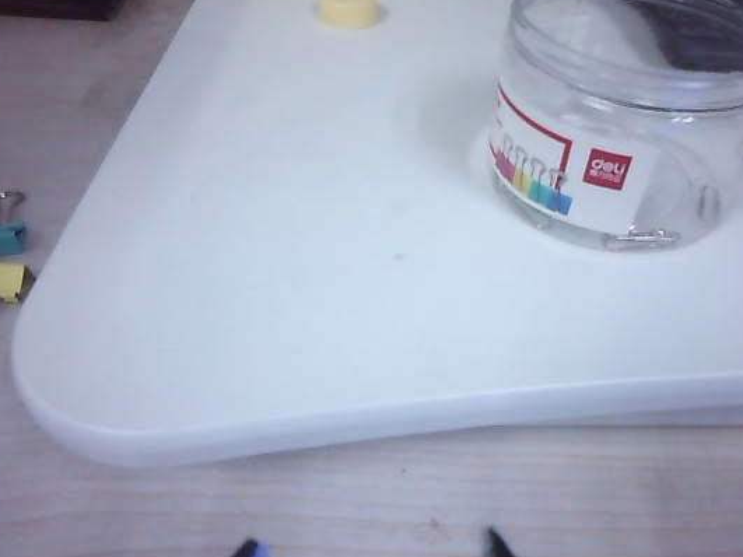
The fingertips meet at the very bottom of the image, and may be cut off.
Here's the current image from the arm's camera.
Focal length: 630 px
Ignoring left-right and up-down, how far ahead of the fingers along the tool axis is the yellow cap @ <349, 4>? about 32.0 cm
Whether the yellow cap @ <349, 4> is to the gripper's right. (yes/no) no
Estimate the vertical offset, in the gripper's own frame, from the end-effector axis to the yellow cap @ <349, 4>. up by 5.1 cm
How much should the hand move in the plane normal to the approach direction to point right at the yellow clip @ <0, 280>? left by 18.0 cm, then down by 4.7 cm
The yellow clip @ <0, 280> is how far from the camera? about 27.4 cm
